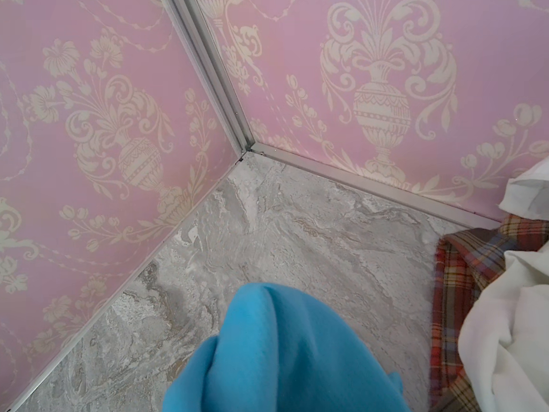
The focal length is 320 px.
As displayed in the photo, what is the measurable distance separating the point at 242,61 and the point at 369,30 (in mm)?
249

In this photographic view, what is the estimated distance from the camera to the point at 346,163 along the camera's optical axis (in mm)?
566

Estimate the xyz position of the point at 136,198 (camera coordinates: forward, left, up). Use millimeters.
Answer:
(587, 264, 13)

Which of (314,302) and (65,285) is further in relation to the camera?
(65,285)

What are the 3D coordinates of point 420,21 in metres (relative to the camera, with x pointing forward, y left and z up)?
(0.338, -0.139, 0.168)

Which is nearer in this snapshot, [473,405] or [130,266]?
[473,405]

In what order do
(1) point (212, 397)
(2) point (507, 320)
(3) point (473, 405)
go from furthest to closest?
1. (3) point (473, 405)
2. (2) point (507, 320)
3. (1) point (212, 397)

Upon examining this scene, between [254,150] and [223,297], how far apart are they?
0.323m

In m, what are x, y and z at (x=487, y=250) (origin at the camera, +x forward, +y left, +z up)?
(0.358, -0.220, -0.044)

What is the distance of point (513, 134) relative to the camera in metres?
0.357

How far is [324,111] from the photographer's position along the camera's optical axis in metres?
0.511

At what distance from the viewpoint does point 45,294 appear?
513mm

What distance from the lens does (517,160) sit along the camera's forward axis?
374mm

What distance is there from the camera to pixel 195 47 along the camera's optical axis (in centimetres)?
57.0

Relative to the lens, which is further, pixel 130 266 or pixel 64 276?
pixel 130 266

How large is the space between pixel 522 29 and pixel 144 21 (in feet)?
1.578

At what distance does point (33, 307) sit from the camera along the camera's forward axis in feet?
1.653

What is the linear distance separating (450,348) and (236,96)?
1.716 feet

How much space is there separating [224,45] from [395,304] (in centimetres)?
46.7

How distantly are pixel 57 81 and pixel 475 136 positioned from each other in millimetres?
546

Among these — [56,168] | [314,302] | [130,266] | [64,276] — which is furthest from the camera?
[130,266]

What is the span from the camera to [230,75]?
614 mm

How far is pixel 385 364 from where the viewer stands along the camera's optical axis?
36.0 cm
